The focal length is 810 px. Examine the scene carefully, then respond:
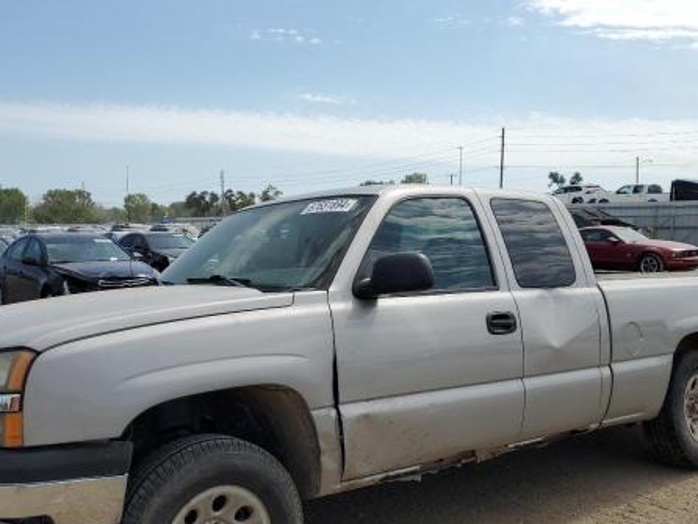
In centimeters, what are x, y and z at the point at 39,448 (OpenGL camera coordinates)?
(-110, -66, -281)

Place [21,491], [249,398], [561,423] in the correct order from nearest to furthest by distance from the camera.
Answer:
1. [21,491]
2. [249,398]
3. [561,423]

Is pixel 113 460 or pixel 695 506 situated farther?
pixel 695 506

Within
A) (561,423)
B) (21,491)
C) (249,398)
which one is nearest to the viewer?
(21,491)

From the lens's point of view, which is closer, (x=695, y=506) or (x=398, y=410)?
(x=398, y=410)

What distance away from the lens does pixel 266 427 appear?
11.7 feet

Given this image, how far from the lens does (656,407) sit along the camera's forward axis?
515 centimetres

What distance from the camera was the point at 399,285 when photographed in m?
3.55

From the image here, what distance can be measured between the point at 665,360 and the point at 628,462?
91 centimetres

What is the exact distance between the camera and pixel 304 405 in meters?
3.44

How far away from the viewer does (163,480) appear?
297 cm

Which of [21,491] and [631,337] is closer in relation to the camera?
[21,491]

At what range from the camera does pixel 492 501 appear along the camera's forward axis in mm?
4807

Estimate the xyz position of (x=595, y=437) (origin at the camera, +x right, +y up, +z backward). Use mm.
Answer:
(1919, -1368, -6286)

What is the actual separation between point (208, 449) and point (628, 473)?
3393 mm

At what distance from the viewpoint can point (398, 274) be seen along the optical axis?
3544 millimetres

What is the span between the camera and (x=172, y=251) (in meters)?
20.4

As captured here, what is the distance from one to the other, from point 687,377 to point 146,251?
16581 millimetres

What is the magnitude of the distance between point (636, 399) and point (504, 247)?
4.54 feet

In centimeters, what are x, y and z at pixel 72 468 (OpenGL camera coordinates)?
(-99, -74, -281)

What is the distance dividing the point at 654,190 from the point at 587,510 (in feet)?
151

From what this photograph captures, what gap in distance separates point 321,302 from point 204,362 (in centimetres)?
66

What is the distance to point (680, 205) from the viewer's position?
1476 inches
